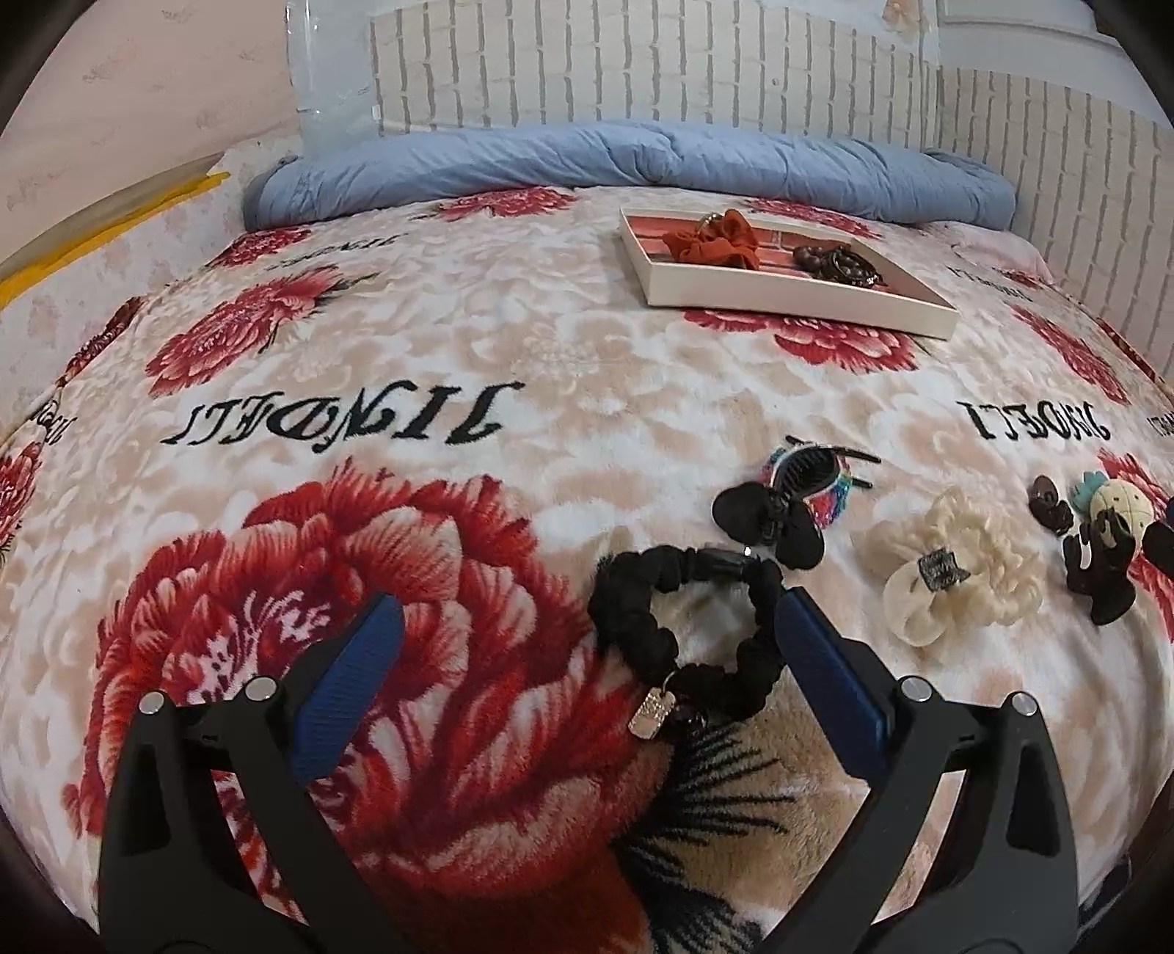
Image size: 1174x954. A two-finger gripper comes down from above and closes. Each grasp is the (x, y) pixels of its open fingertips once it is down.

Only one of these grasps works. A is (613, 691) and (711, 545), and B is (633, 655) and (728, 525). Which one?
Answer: A

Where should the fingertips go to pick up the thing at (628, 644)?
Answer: [[547, 654], [787, 590]]

